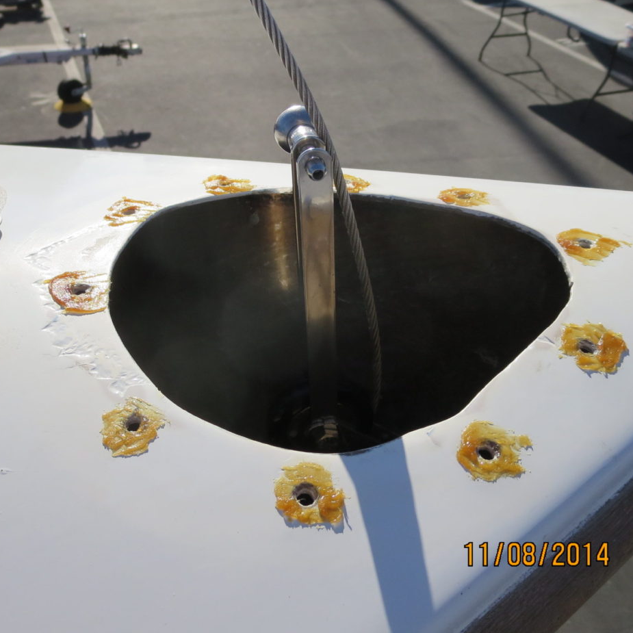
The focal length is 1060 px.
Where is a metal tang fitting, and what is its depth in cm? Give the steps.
Location: (315, 261)
Edge pixels: (303, 107), (332, 445)
Apparent size = √((332 - 303)² + (445 - 107)²) = 339 px
Physical size ≈ 14.3 cm
Depth = focal length · physical size / apparent size = 1060 · 14.3 / 339 = 44.7 cm
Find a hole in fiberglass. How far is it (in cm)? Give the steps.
Location: (261, 328)
Edge pixels: (113, 317), (568, 298)
Apparent size = √((568 - 113)² + (317 - 298)²) = 455 px
Physical size ≈ 23.8 cm
Depth = focal length · physical size / apparent size = 1060 · 23.8 / 455 = 55.4 cm
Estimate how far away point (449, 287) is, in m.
0.553
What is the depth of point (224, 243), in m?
0.547
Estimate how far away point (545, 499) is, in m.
0.389
